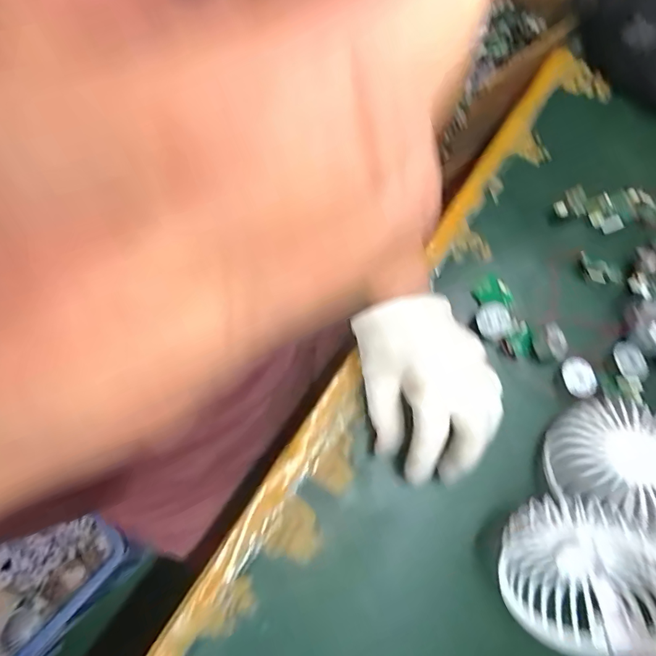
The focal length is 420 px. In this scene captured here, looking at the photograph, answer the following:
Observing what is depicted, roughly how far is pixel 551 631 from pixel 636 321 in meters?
0.228

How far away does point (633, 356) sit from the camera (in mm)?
321

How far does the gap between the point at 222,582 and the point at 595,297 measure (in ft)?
1.151

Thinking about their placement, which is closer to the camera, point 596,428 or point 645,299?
point 596,428

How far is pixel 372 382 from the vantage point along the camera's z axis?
283 millimetres

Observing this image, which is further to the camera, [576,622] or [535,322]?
[535,322]

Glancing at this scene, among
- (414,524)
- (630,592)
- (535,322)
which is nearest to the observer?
(630,592)

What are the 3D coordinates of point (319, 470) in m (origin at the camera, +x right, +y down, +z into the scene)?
(-0.006, 0.098, 0.291)

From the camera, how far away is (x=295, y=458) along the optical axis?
29.6 centimetres

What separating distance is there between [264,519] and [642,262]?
355mm

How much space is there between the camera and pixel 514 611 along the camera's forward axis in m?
0.255

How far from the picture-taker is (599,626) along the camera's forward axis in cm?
25.4

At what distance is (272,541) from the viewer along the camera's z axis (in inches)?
10.83

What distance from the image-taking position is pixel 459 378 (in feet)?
0.884

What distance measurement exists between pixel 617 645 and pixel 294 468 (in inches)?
8.59

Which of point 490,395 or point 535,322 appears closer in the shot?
point 490,395

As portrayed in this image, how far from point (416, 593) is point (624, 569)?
8.28 inches

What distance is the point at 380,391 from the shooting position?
0.914 ft

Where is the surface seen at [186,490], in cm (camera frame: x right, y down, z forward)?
(-12.2, 14.0, 36.5)

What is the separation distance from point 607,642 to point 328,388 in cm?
22.5

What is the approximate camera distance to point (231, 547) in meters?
0.278

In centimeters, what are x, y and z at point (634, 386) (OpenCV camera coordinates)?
(22.4, 4.3, 31.0)

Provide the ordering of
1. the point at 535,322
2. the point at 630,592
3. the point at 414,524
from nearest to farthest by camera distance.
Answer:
the point at 630,592 → the point at 535,322 → the point at 414,524
